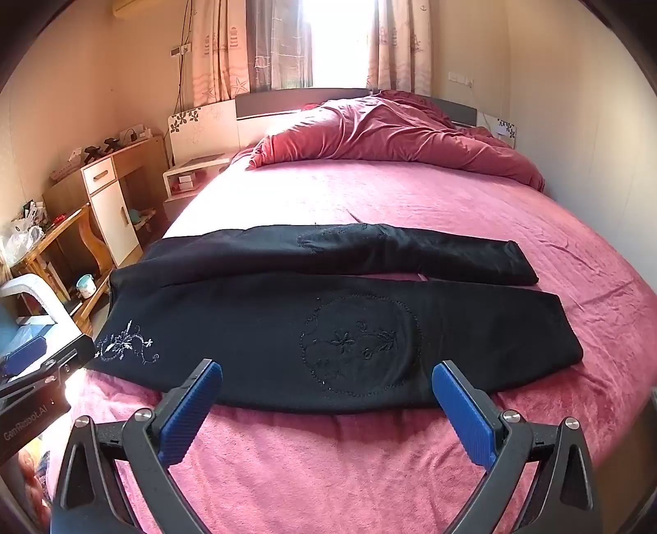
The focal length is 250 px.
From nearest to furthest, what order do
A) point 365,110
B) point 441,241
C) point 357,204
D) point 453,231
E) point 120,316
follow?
point 120,316 < point 441,241 < point 453,231 < point 357,204 < point 365,110

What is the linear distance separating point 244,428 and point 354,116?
122.6cm

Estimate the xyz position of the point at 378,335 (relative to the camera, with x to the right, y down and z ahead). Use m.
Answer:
(0.062, 0.057, 0.286)

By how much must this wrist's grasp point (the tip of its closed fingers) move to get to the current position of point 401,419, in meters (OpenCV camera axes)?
(0.075, 0.096, 0.090)

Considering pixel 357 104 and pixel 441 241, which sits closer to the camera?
pixel 441 241

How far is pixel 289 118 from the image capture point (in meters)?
1.042

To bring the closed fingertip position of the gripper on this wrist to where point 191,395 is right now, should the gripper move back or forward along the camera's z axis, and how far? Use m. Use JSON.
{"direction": "back", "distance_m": 0.048}

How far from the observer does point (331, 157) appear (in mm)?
995

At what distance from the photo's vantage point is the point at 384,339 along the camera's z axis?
0.925ft

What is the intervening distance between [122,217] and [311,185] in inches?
50.10

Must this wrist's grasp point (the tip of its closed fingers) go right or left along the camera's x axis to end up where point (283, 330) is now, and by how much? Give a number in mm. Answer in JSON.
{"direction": "left", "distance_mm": 53}

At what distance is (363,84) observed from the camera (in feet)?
4.476

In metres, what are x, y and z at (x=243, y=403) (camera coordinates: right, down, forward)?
(-0.085, 0.120, 0.229)

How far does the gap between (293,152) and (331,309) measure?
89.5 cm

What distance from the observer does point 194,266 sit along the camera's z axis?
0.362 meters

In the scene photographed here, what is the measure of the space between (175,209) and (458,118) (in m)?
2.248

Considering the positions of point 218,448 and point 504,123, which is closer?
point 218,448

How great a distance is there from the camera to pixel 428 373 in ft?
0.802

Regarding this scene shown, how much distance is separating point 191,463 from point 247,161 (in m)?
1.261

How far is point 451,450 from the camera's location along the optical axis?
0.602ft

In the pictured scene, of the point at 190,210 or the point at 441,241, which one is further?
the point at 190,210

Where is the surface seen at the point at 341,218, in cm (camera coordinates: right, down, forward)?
(3.3, -14.8, 53.1)

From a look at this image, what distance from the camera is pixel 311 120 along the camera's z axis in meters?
0.950

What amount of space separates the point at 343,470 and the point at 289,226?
0.393 meters

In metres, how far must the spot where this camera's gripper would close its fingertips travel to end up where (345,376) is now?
0.137

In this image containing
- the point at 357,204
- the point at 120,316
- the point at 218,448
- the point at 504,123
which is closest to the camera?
the point at 218,448

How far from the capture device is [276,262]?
360 millimetres
